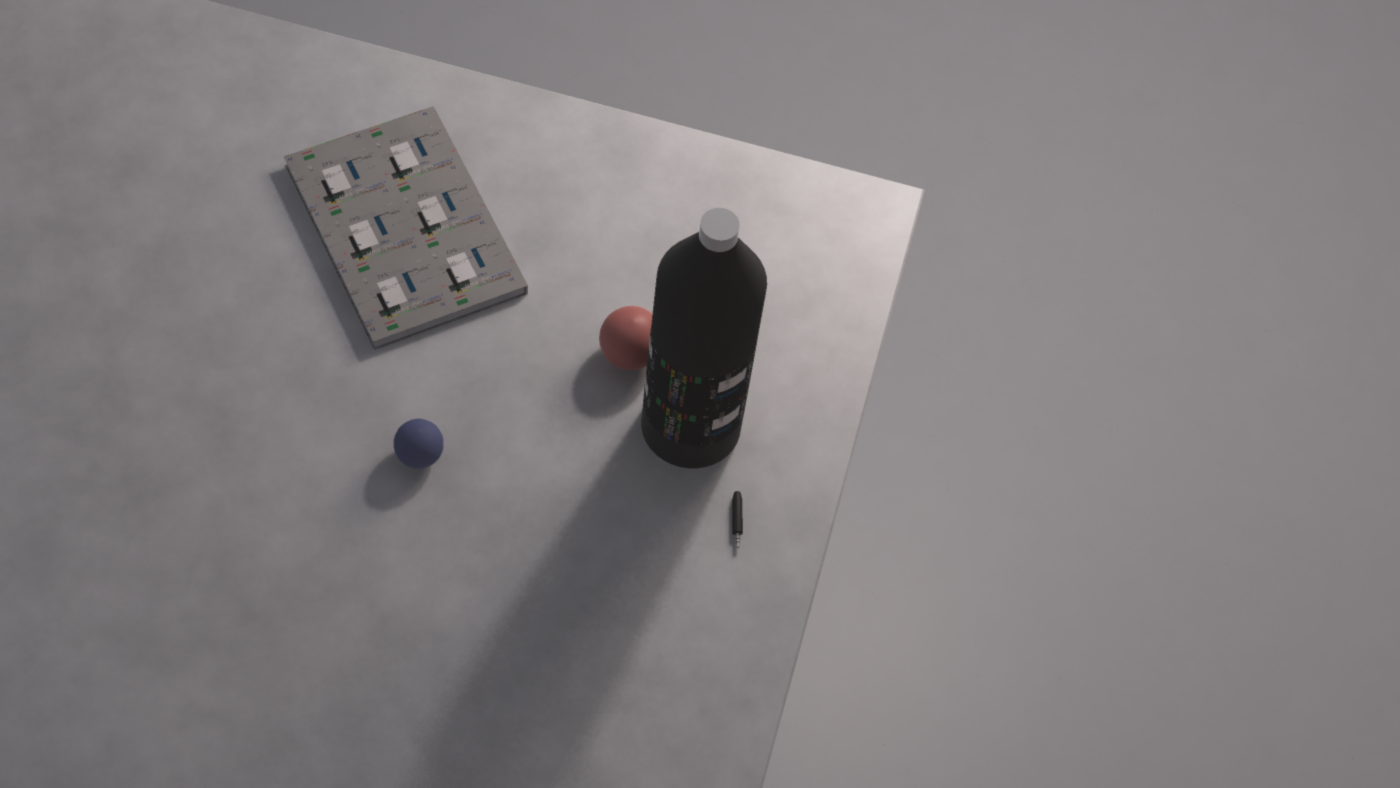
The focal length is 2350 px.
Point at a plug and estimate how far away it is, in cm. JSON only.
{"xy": [737, 517], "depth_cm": 200.5}
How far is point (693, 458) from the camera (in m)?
2.020
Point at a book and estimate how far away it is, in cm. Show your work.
Location: (405, 227)
Edges: (331, 261), (477, 190)
Span in pixels = √((477 - 331)² + (261 - 190)²) = 162 px
Actual span ≈ 15.0 cm
Depth = focal length · actual span / span in pixels = 2350 · 15.0 / 162 = 217.6 cm
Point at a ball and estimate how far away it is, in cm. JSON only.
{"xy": [418, 443], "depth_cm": 198.2}
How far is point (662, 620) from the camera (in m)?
1.961
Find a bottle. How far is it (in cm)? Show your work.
Location: (702, 343)
Edges: (650, 332), (756, 343)
Span in pixels = √((756 - 650)² + (343 - 332)²) = 107 px
Actual span ≈ 8.6 cm
Depth = focal length · actual span / span in pixels = 2350 · 8.6 / 107 = 188.9 cm
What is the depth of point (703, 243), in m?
1.796
